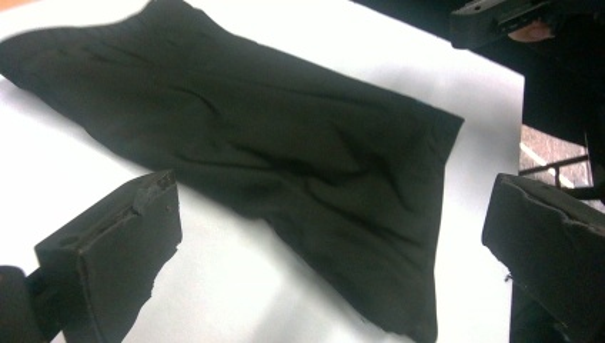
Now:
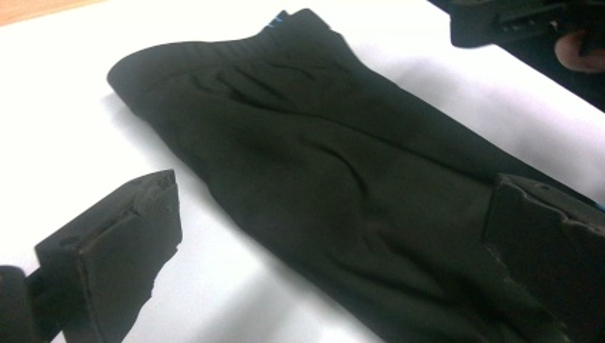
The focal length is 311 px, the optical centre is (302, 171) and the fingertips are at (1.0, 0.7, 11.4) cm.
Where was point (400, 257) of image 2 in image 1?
[241, 152]
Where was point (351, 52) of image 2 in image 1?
[214, 22]
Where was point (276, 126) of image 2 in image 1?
[138, 78]
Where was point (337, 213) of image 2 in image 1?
[191, 130]
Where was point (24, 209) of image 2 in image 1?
out of view
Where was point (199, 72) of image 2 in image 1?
[66, 47]
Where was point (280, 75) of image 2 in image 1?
[146, 45]
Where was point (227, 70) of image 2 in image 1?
[94, 44]
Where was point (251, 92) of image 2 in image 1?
[117, 57]
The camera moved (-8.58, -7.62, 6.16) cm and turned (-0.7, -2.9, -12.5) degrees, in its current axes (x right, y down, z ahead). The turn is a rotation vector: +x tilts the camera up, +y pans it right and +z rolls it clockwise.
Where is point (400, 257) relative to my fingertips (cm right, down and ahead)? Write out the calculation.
In image 1: (241, 152)
Lens distortion: small
With the camera's turn undone = (241, 152) rotated by (0.7, 2.9, 12.5) degrees = (263, 137)
Parallax in x = 263 - 400 = -137 px
Pixels from centre = 263 - 302 = -39 px
Depth = (focal length * move right - pixels from centre * move ahead) / parallax = (311 * (-8.58) - (-39) * 6.16) / (-137) = (-2668.38 - (-240.24)) / (-137) = -2428.14 / (-137) = 17.7 cm
Right of the camera = (x - centre x) * depth / focal length = (400 - 302) * 17.7 / 311 = 5.6 cm
Down from the camera = (y - centre y) * depth / focal length = (257 - 171) * 17.7 / 311 = 4.9 cm
Offset = (right, down, depth) - fingertips = (5.6, 4.9, 17.7) - (1.0, 0.7, 11.4) = (4.6, 4.2, 6.3) cm
Would the fingertips close on that exact spot? no
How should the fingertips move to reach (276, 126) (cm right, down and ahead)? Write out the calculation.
In image 1: (138, 78)
Lens distortion: small
With the camera's turn undone = (138, 78) rotated by (0.7, 2.9, 12.5) degrees = (181, 45)
Parallax in x = 181 - 276 = -95 px
Pixels from centre = 181 - 302 = -121 px
Depth = (focal length * move right - pixels from centre * move ahead) / parallax = (311 * (-8.58) - (-121) * 6.16) / (-95) = (-2668.38 - (-745.36)) / (-95) = -1923.02 / (-95) = 20.2 cm
Right of the camera = (x - centre x) * depth / focal length = (276 - 302) * 20.2 / 311 = -1.7 cm
Down from the camera = (y - centre y) * depth / focal length = (126 - 171) * 20.2 / 311 = -2.9 cm
Offset = (right, down, depth) - fingertips = (-1.7, -2.9, 20.2) - (1.0, 0.7, 11.4) = (-2.7, -3.6, 8.8) cm
Would the fingertips close on that exact spot? no
